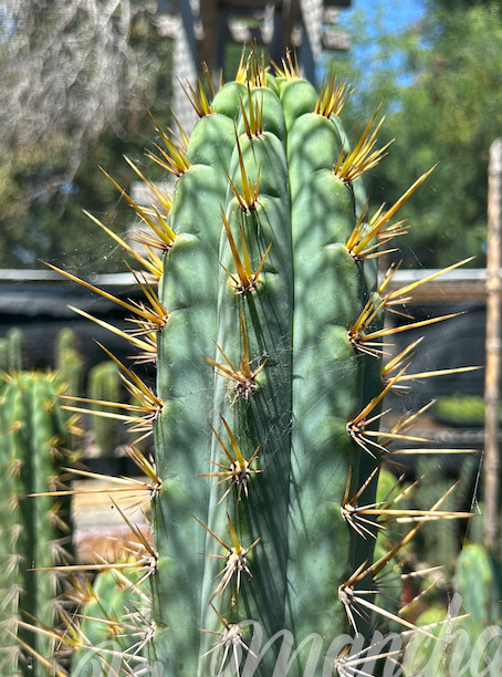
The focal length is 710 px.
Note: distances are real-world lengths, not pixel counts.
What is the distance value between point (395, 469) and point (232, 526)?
5493 mm

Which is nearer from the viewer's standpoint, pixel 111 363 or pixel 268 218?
pixel 268 218

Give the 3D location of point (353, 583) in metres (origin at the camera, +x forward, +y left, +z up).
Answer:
(1.01, -0.15, -0.35)

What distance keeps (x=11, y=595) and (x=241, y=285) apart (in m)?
1.77

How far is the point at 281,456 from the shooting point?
1019 millimetres

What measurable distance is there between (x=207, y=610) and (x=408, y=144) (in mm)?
7669

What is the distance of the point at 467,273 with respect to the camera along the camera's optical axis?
6400 millimetres

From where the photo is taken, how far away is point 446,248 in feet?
22.0

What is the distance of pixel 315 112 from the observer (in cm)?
114

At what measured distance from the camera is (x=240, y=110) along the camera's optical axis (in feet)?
3.79

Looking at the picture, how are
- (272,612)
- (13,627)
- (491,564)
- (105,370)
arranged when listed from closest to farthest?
(272,612) → (13,627) → (491,564) → (105,370)

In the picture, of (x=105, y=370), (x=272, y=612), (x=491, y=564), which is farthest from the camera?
(x=105, y=370)

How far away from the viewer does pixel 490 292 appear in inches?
168

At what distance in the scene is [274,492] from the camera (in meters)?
1.01

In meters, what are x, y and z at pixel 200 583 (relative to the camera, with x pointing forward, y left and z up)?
(1.05, 0.08, -0.37)

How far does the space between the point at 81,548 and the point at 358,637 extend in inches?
115

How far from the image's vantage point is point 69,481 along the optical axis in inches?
131

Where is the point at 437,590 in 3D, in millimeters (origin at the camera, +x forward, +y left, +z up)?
(4118, -1103, -1489)

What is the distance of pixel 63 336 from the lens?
7.50 meters

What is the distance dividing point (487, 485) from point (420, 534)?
105cm

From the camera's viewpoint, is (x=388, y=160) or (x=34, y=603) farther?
(x=388, y=160)

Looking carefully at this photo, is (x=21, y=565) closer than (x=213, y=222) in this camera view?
No

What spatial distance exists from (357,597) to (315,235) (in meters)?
0.54
